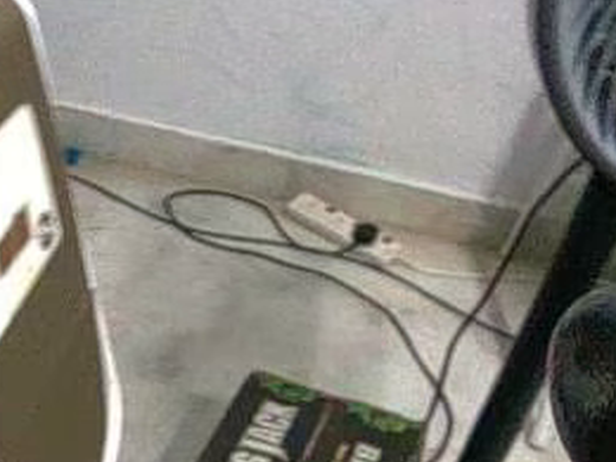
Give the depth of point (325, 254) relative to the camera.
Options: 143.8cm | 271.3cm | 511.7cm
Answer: 143.8cm
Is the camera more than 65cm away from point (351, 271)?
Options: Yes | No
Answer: Yes
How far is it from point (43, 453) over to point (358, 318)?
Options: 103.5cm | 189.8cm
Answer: 103.5cm
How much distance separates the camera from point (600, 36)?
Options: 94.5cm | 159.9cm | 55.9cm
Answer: 55.9cm
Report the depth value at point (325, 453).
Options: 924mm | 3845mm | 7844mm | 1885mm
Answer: 924mm
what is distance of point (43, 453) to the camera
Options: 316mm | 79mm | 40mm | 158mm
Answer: 316mm
